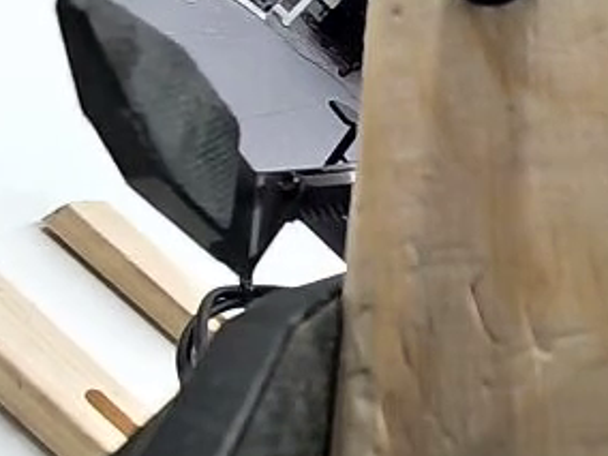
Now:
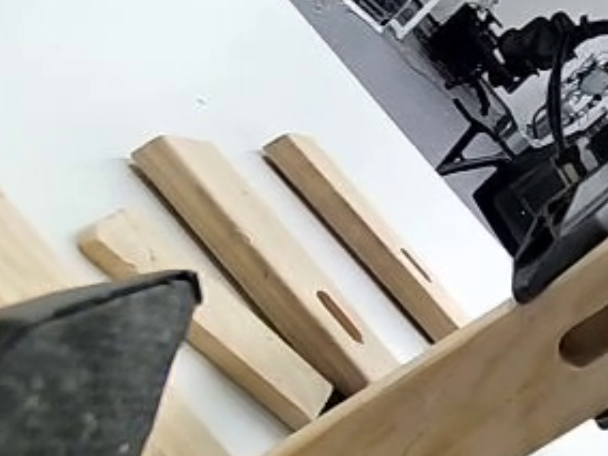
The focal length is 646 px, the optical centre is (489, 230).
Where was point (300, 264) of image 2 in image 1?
[68, 362]
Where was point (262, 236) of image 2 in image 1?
[15, 340]
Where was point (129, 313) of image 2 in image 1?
on the gripper
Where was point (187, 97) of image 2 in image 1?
out of view
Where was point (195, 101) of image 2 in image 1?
out of view
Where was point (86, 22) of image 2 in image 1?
out of view
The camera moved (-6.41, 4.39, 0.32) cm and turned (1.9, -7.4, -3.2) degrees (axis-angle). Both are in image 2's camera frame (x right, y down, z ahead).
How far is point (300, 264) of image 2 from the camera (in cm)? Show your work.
Match in image 1: (68, 362)
Lens distortion: small
Corrected for the turn = (68, 362) rotated by (-1.9, 7.4, 3.2) degrees = (169, 354)
Shift in x = 169 − 300 = -131 px
Pixels from centre = 169 − 489 = -320 px
Depth = (focal length × move right − pixels from centre × move ahead) ÷ shift = (646 × (-6.41) − (-320) × 0.32) ÷ (-131) = (-4140.86 − (-102.4)) ÷ (-131) = -4038.46 ÷ (-131) = 30.8 cm
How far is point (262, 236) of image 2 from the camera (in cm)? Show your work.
Match in image 1: (15, 340)
Lens distortion: small
Corrected for the turn = (15, 340) rotated by (-1.9, 7.4, 3.2) degrees = (125, 330)
Shift in x = 125 − 262 = -137 px
Pixels from centre = 125 − 489 = -364 px
Depth = (focal length × move right − pixels from centre × move ahead) ÷ shift = (646 × (-6.41) − (-364) × 0.32) ÷ (-137) = (-4140.86 − (-116.48)) ÷ (-137) = -4024.38 ÷ (-137) = 29.4 cm
